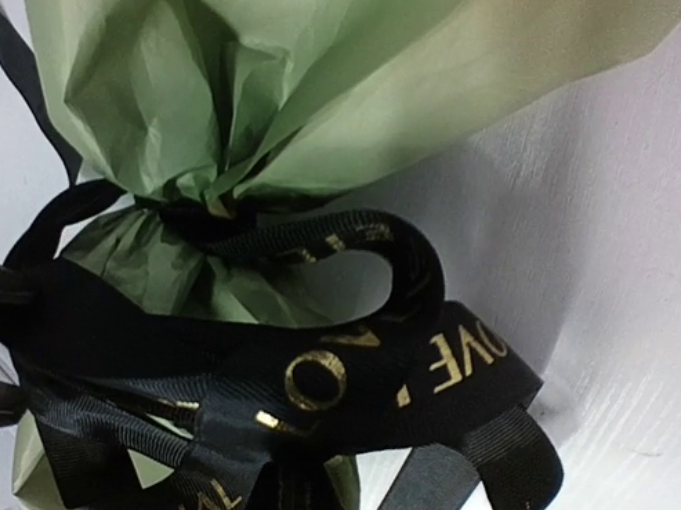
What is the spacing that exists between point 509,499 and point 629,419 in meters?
0.041

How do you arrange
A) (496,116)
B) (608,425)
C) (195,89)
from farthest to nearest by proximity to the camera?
1. (608,425)
2. (195,89)
3. (496,116)

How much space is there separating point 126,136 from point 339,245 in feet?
0.156

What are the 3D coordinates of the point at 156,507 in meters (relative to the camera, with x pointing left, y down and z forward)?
(0.044, 0.063, 0.101)

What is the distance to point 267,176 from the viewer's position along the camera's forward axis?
0.276 ft

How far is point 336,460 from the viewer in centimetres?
8.8

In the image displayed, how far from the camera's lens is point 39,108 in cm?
18.7

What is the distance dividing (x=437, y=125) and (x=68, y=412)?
0.102 m

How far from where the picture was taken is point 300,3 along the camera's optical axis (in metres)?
0.087

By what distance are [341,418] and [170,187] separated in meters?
0.060

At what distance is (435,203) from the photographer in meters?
0.118

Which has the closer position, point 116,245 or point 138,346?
point 138,346

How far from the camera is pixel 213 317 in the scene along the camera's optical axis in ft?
0.328

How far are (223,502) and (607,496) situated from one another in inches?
4.36

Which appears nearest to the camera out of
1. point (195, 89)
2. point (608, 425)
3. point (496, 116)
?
point (496, 116)

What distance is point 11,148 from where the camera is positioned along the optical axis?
0.690 feet

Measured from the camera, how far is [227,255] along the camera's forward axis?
0.329 ft

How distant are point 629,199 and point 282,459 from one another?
9.1cm

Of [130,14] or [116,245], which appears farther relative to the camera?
[116,245]

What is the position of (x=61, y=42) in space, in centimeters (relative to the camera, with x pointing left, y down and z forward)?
(4.6, -3.6, 6.4)

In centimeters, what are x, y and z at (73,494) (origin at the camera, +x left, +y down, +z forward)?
(6.9, 6.4, 10.1)

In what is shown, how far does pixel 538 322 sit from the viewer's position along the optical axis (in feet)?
0.375

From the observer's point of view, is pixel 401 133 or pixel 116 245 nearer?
pixel 401 133
